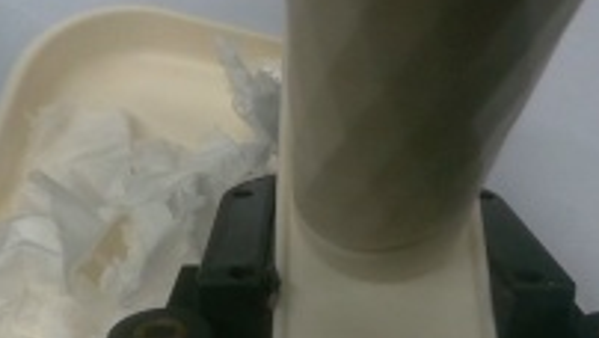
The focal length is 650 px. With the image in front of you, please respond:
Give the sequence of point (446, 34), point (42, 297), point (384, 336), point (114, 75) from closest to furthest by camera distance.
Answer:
1. point (446, 34)
2. point (384, 336)
3. point (42, 297)
4. point (114, 75)

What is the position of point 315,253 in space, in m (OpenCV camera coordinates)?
(0.002, 0.011, 0.085)

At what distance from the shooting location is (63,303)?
14.8 cm

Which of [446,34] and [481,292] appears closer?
[446,34]

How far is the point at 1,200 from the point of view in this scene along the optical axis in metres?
0.17

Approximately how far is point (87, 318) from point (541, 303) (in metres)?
0.11

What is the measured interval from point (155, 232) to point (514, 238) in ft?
0.32

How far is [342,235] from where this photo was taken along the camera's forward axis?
0.264ft

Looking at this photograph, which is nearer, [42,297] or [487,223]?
[487,223]

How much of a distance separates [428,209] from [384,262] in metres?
0.01

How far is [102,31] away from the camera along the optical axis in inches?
7.26

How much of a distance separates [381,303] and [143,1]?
0.568ft

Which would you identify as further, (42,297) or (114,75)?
(114,75)

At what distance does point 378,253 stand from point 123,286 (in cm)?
9.0

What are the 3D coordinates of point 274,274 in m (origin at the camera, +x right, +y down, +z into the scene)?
(-0.003, 0.014, 0.083)

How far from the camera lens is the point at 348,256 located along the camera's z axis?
0.08m

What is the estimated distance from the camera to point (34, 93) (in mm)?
175

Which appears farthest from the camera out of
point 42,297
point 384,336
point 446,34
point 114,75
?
point 114,75

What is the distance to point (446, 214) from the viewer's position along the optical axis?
0.251 ft

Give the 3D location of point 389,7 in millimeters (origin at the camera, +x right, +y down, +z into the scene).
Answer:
(7, -12, 50)

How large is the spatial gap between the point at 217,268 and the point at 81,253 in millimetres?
83

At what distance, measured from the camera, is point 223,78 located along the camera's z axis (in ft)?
0.64

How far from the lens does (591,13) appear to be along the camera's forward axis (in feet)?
0.73
